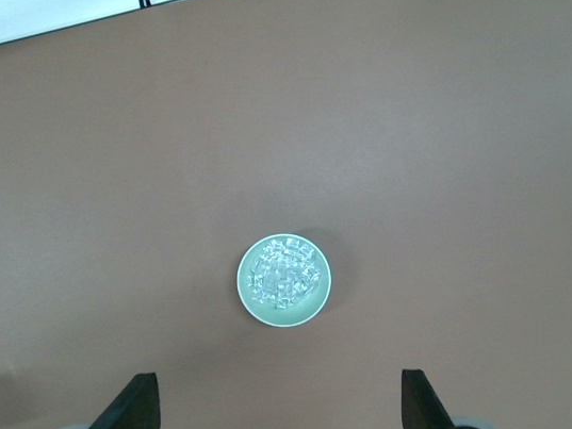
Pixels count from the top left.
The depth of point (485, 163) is 63.0 centimetres.
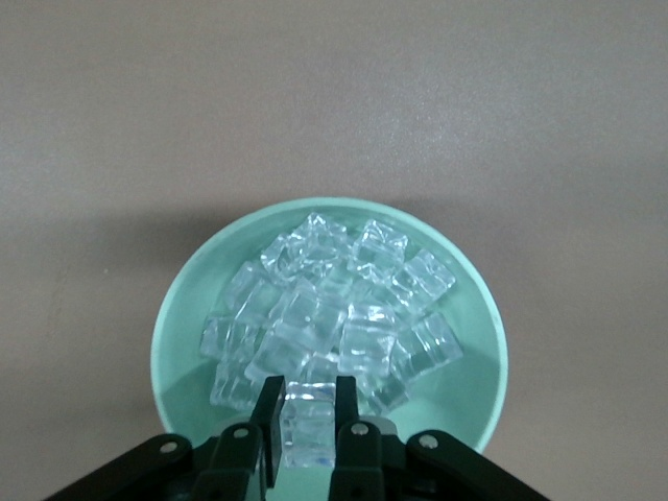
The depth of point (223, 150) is 19.2 centimetres.
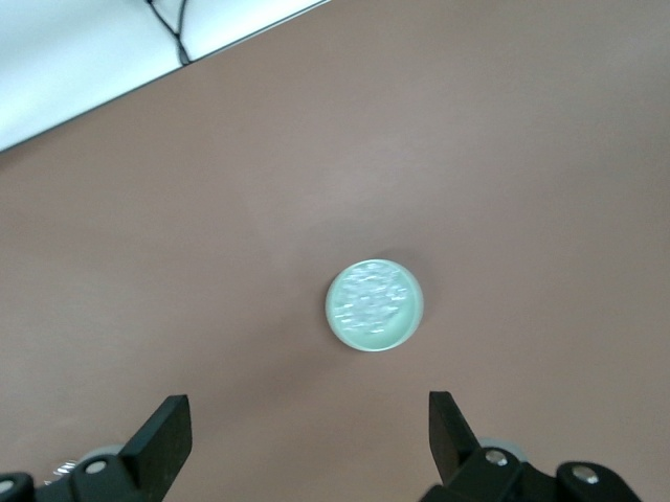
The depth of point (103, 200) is 62.3 centimetres.
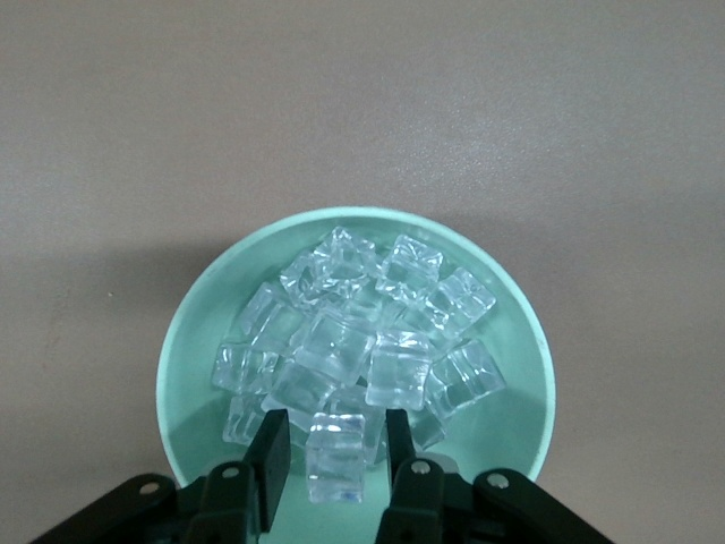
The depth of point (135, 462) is 21.0 centimetres.
